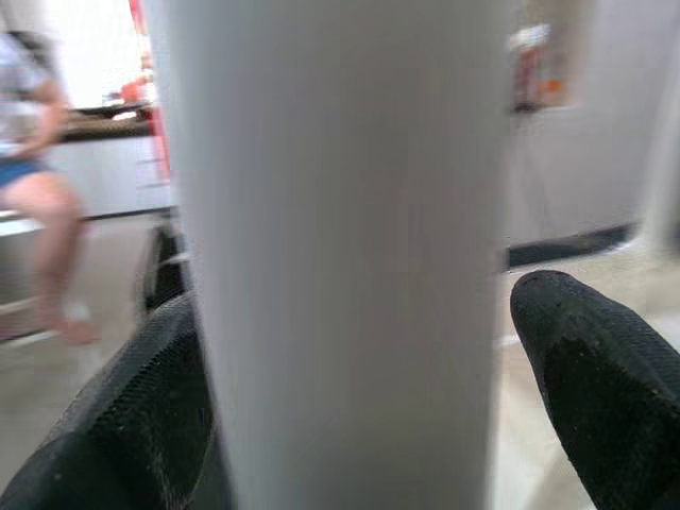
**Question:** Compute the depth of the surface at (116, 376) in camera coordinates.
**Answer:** 6.2 centimetres

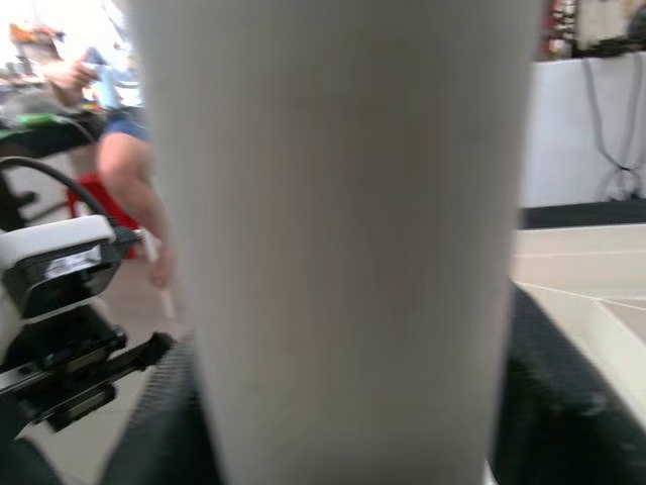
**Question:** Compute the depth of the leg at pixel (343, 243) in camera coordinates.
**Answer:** 4.7 centimetres

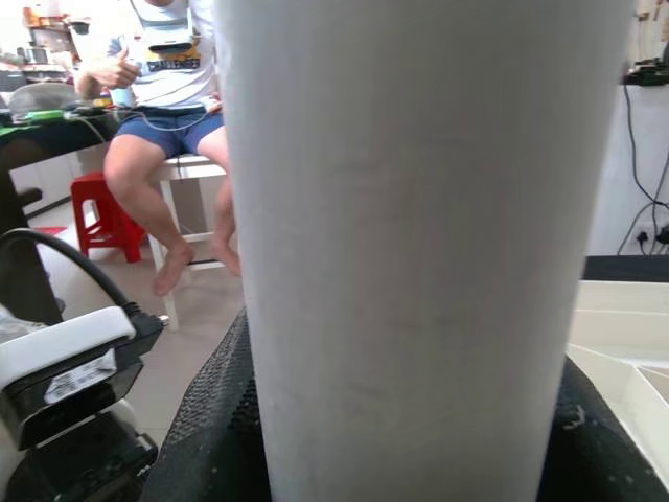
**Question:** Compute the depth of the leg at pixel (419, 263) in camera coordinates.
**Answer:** 4.8 centimetres

